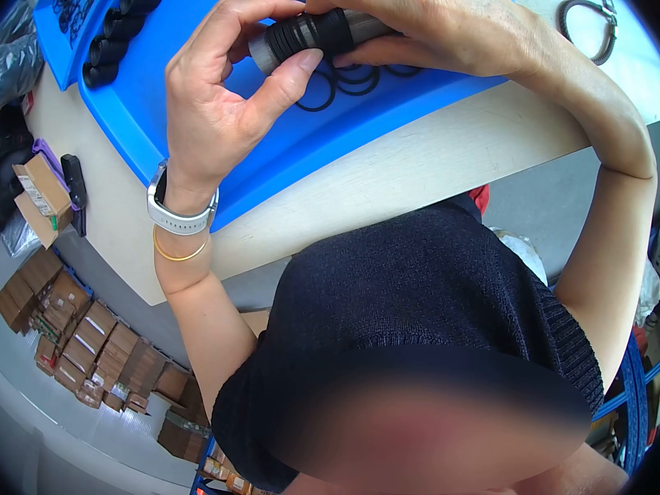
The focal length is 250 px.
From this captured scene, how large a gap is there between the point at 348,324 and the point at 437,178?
0.491 ft

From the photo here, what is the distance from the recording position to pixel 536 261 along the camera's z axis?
0.88m

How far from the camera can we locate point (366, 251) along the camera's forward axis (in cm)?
22.3

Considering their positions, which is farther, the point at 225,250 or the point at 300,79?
the point at 225,250

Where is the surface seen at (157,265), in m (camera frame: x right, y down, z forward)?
(-0.204, 0.023, 0.248)

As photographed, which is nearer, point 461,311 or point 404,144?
point 461,311

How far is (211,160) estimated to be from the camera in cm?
12.9

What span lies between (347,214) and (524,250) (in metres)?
1.08

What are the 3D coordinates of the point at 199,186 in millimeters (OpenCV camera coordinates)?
(-88, -41, 152)

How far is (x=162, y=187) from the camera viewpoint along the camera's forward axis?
0.17 m

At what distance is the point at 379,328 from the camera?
0.546ft

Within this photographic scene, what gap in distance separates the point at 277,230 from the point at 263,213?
2.7cm

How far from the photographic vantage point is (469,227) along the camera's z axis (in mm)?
205

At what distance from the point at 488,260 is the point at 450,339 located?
7.1cm

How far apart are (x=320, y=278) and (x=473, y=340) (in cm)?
13.7

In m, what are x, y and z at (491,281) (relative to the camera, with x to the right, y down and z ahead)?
(0.115, 0.025, 0.153)

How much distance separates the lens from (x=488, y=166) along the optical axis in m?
0.19

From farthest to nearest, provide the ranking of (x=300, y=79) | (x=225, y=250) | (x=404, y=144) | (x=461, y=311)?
(x=225, y=250), (x=404, y=144), (x=461, y=311), (x=300, y=79)

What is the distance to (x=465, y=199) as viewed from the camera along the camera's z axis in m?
0.36

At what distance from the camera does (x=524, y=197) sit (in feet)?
2.85

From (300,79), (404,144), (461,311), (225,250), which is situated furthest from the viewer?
(225,250)

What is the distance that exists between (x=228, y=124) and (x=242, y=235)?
199 mm
